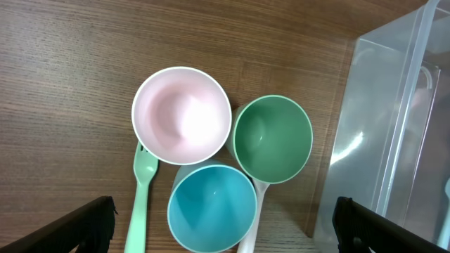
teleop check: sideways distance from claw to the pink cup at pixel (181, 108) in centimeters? 4.8 centimetres left
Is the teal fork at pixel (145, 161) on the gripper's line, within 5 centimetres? no
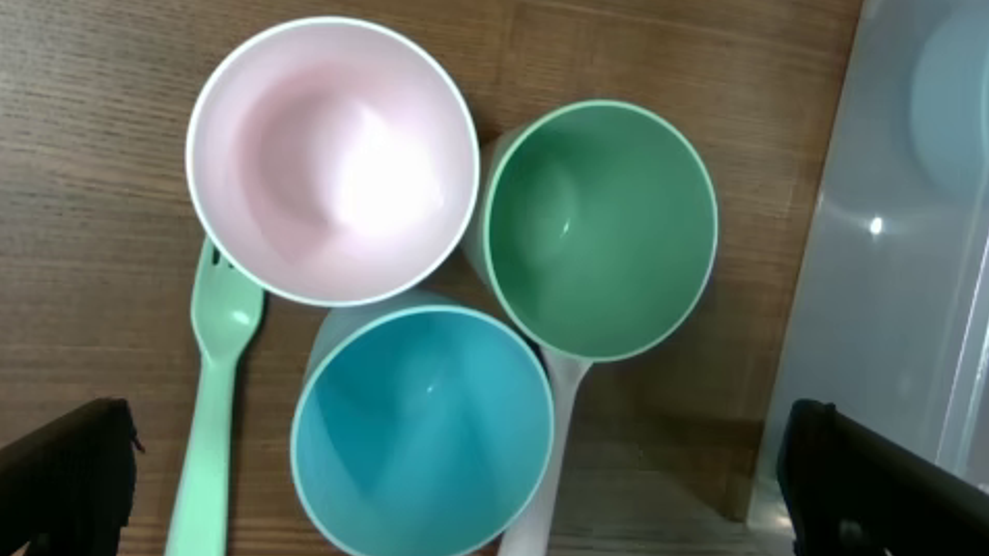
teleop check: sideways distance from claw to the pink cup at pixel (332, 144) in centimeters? 4.8 centimetres left
